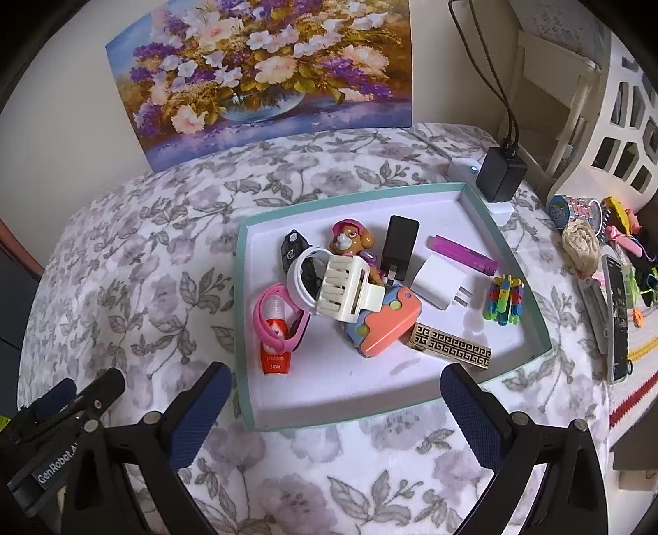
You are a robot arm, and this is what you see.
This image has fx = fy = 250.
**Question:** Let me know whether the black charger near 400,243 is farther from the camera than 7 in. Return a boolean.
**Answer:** true

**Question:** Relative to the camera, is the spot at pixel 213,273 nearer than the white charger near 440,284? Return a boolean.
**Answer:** false

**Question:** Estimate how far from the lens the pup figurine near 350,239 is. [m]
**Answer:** around 0.242 m

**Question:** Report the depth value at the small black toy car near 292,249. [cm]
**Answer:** around 24.6 cm

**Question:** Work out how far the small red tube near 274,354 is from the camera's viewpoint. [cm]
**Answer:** around 21.0 cm

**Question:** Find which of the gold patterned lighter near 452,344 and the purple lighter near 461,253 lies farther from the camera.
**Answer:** the purple lighter

